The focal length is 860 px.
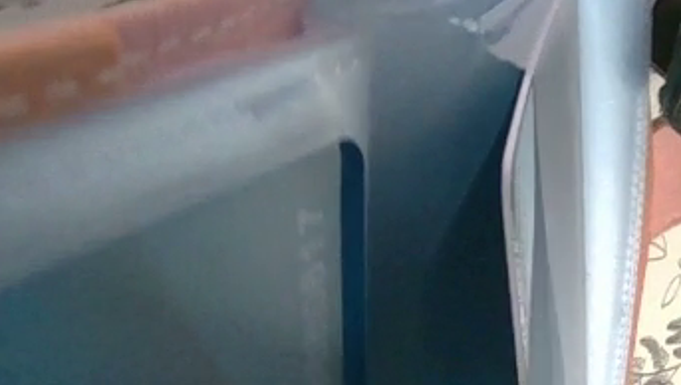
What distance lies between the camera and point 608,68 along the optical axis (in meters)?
0.12

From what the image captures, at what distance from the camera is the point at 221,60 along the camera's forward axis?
79mm

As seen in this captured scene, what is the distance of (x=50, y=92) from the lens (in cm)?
7.0

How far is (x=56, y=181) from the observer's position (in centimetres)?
7.1

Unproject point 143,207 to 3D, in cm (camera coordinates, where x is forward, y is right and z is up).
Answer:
(7.7, -1.6, -0.1)

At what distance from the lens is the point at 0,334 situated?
0.232 feet

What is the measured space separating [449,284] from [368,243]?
0.02m

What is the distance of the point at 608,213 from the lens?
131mm

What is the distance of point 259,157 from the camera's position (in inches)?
3.30

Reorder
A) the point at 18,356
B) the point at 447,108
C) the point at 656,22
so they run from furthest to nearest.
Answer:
the point at 656,22 → the point at 447,108 → the point at 18,356

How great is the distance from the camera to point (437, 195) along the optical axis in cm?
10.2

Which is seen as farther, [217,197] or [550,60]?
[550,60]

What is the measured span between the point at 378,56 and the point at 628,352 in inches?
3.56

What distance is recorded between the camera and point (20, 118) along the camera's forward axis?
69 millimetres

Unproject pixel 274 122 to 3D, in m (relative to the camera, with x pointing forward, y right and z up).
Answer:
(0.084, -0.006, 0.007)

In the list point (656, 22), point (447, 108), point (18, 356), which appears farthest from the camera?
point (656, 22)

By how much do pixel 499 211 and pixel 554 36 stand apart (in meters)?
0.02

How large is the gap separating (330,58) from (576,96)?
45 millimetres

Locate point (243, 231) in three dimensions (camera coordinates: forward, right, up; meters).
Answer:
(0.084, -0.009, -0.004)

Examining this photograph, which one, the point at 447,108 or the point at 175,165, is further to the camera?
the point at 447,108

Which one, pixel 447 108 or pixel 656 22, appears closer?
pixel 447 108

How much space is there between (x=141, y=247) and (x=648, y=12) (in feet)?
0.28
